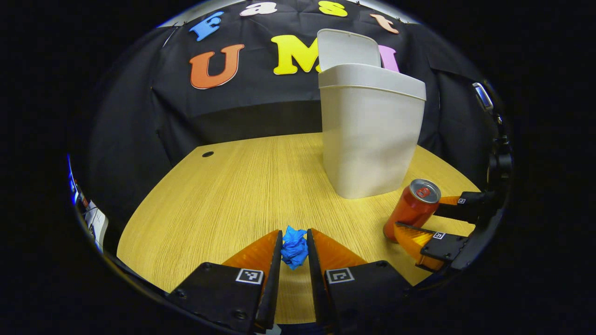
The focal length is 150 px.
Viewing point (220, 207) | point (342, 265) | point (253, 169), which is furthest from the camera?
point (253, 169)

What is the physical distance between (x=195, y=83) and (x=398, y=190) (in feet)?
3.006

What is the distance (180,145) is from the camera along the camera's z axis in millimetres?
607

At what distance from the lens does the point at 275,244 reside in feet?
0.343

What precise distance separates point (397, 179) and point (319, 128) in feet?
1.737

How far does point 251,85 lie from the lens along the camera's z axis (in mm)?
546

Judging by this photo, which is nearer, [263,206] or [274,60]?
[263,206]

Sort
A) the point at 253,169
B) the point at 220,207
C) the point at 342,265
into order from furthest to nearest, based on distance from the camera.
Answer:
the point at 253,169
the point at 220,207
the point at 342,265

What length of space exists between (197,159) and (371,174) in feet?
2.019

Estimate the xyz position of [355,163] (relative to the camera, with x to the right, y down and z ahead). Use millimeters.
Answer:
(103, -14, 245)

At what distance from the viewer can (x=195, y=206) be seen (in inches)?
11.46

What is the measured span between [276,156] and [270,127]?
264mm

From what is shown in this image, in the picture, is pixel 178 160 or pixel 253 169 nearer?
pixel 253 169

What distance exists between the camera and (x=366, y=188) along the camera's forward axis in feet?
0.924

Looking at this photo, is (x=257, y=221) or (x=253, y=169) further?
(x=253, y=169)

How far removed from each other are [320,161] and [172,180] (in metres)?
0.526

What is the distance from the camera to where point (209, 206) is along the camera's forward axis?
29.2cm

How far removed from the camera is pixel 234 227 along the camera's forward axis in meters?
0.244

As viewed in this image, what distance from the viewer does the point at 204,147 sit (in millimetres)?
638

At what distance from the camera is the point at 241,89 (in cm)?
54.4

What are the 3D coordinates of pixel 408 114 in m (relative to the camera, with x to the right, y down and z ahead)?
(0.195, -0.111, 0.189)

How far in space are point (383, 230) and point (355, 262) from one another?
18.9 centimetres

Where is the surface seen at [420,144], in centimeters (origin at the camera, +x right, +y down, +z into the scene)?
(70.3, -17.1, 61.5)
